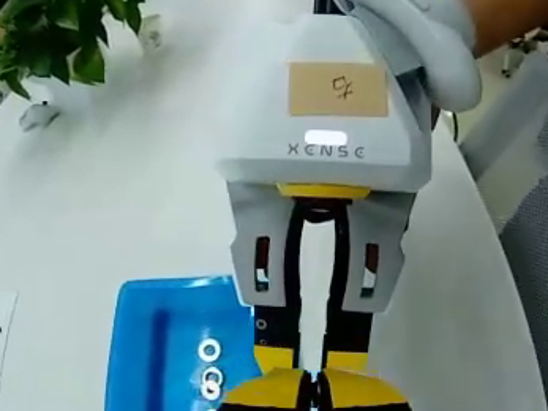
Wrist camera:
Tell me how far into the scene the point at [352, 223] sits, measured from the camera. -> Looks like 14.3 centimetres.
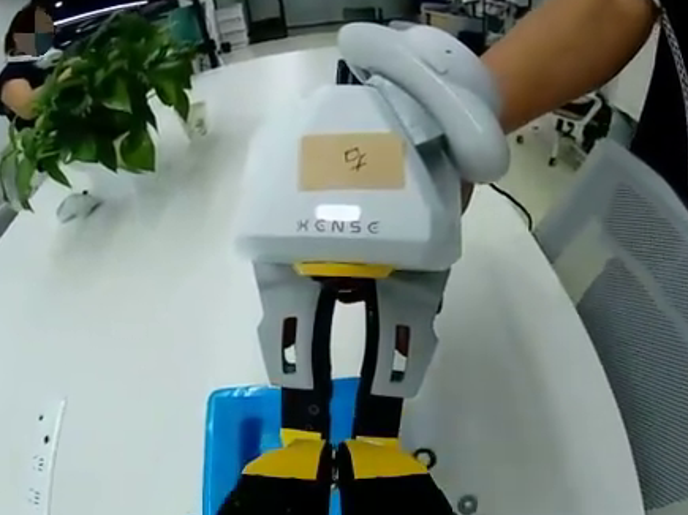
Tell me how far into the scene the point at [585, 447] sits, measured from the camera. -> Looks like 19.2 centimetres.
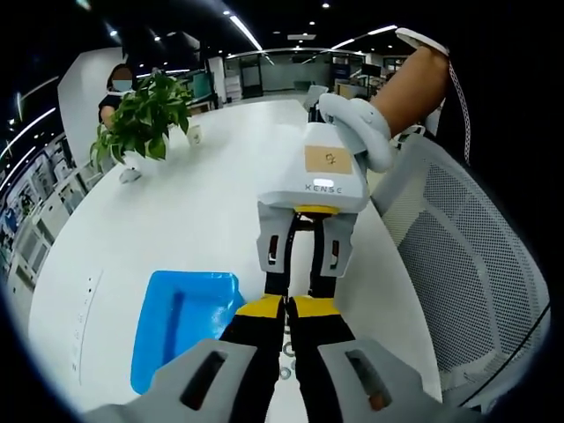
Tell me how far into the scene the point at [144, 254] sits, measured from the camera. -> Looks like 27.1 centimetres.
